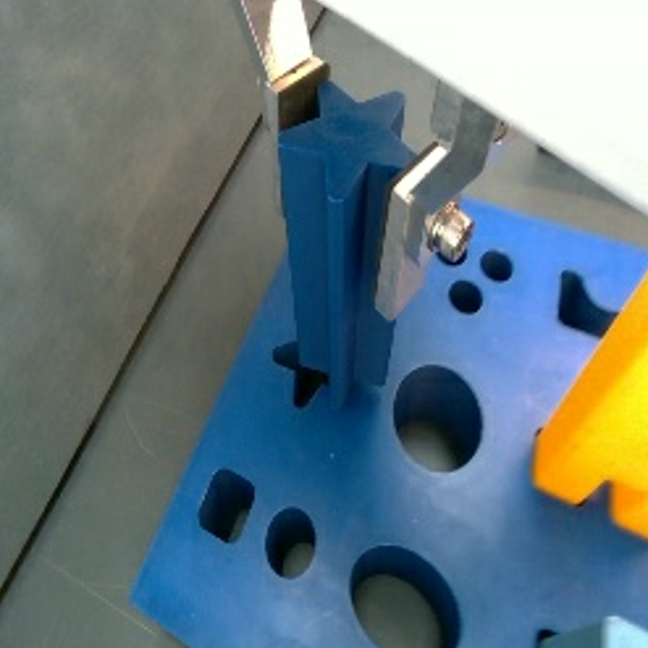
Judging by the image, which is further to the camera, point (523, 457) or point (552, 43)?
point (523, 457)

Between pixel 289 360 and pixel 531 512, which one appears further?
pixel 289 360

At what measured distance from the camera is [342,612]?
0.550 ft

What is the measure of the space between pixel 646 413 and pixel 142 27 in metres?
0.369

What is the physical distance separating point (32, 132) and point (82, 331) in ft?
0.335

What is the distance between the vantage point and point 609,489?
182mm

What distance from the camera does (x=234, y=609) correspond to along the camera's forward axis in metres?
0.170

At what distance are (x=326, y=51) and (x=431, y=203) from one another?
0.396m

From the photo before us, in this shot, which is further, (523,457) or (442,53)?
(523,457)

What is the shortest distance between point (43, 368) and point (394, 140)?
0.237 m

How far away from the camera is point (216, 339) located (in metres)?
0.291

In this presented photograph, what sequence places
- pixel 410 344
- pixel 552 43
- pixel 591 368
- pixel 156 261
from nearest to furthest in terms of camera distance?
pixel 552 43
pixel 591 368
pixel 410 344
pixel 156 261

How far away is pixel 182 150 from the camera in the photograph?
1.090 ft

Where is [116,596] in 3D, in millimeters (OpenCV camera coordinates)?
(-114, 112, 221)

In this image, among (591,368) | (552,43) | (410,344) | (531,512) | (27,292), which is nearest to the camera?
(552,43)

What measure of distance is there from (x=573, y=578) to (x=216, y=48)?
38.6cm

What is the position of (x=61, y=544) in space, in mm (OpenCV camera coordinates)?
(-154, 97, 236)

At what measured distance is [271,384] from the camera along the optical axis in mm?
216

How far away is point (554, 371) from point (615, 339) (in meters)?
0.081

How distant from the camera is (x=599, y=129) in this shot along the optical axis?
0.212 feet

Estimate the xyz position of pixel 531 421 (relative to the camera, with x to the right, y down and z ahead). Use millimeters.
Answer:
(100, 35, 198)

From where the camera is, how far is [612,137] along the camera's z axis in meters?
0.064

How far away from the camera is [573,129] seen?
2.65 inches
